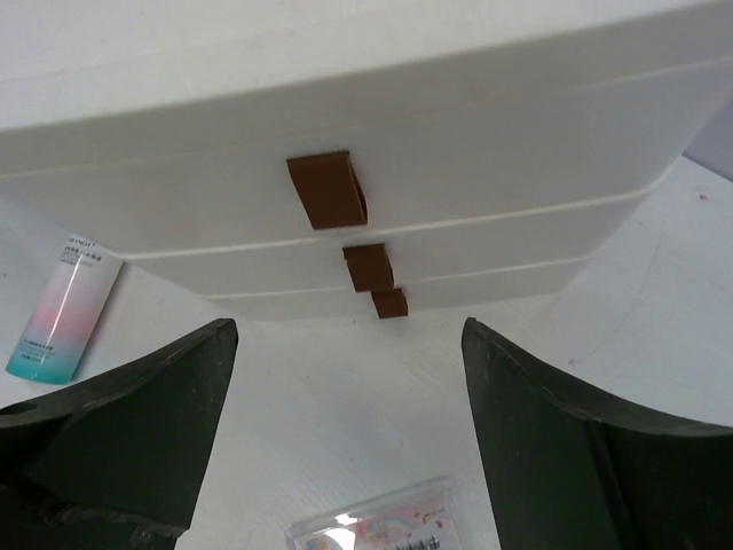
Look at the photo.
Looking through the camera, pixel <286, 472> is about 32.2 cm away.
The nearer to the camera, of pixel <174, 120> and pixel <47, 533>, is pixel <47, 533>.
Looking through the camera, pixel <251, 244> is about 20.4 cm away.
